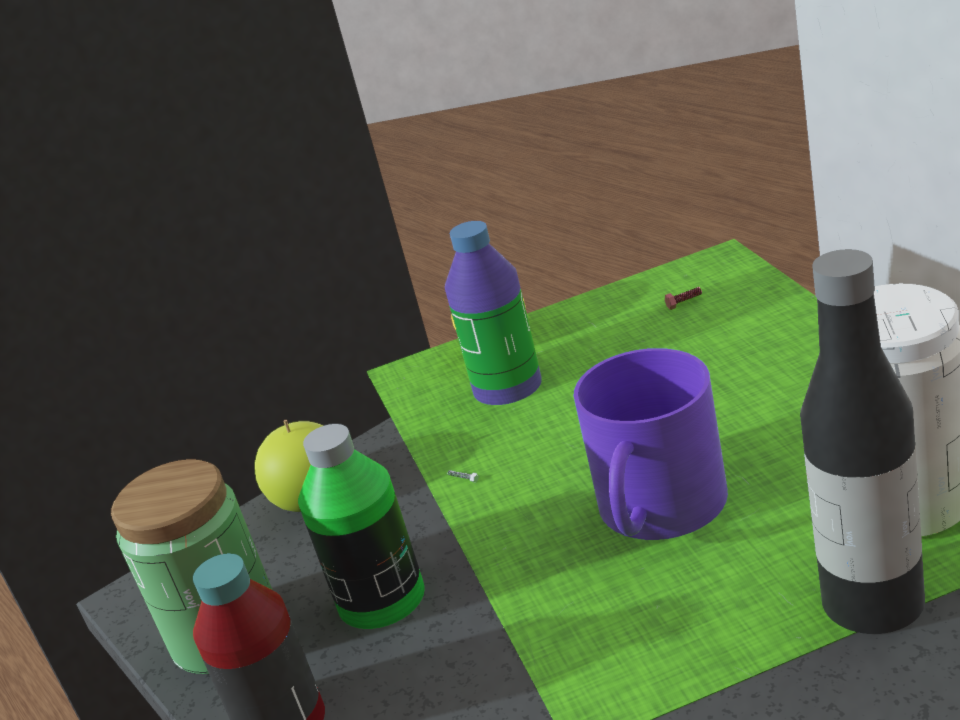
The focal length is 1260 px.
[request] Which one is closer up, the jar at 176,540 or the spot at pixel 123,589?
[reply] jar at 176,540
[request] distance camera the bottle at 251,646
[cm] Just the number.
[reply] 72.0
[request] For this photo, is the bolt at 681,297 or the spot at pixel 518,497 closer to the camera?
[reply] spot at pixel 518,497
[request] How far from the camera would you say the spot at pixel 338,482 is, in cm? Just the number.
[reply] 79.6
